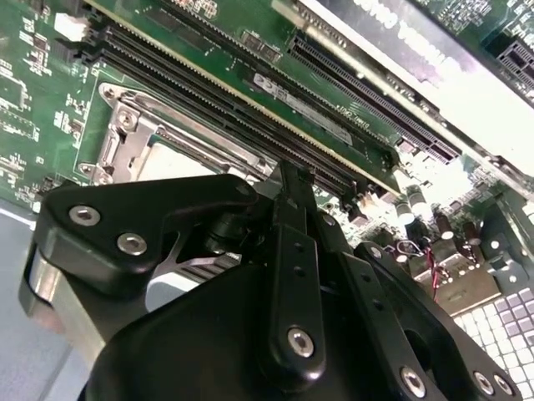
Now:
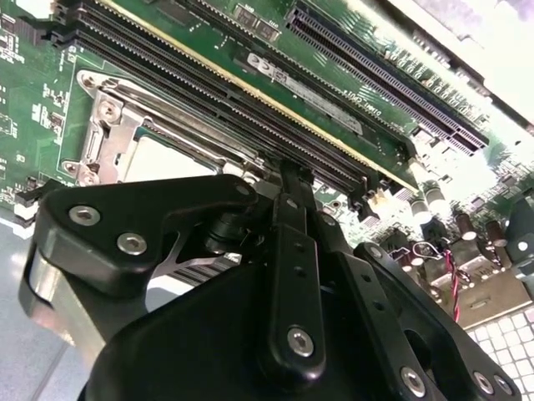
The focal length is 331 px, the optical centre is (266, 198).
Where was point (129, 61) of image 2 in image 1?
[147, 76]
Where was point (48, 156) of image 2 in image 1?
[66, 159]
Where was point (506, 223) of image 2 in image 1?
[481, 224]
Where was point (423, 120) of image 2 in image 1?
[405, 133]
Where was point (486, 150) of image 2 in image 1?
[461, 159]
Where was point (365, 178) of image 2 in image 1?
[354, 182]
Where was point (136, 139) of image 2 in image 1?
[149, 145]
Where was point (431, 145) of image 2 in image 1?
[413, 154]
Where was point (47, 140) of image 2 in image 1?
[66, 144]
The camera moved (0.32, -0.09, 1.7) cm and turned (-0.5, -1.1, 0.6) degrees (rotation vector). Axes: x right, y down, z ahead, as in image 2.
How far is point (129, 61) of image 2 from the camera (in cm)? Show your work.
In image 1: (147, 76)
Lens distortion: small
With the camera's turn undone = (147, 76) rotated by (0.5, 1.1, -0.6) degrees = (152, 75)
Disparity in x = 152 − 129 = 23 px
Pixels from centre = 152 − 266 = -114 px
Depth = (focal length × move right − pixels from centre × move ahead) ÷ disparity = (331 × 0.32 − (-114) × 1.7) ÷ 23 = (105.92 − (-193.8)) ÷ 23 = 299.72 ÷ 23 = 13.0 cm
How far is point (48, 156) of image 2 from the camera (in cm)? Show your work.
In image 1: (66, 159)
Lens distortion: small
With the camera's turn undone = (66, 159) rotated by (0.5, 1.1, -0.6) degrees = (74, 159)
Disparity in x = 74 − 48 = 26 px
Pixels from centre = 74 − 266 = -192 px
Depth = (focal length × move right − pixels from centre × move ahead) ÷ disparity = (331 × 0.32 − (-192) × 1.7) ÷ 26 = (105.92 − (-326.4)) ÷ 26 = 432.32 ÷ 26 = 16.6 cm
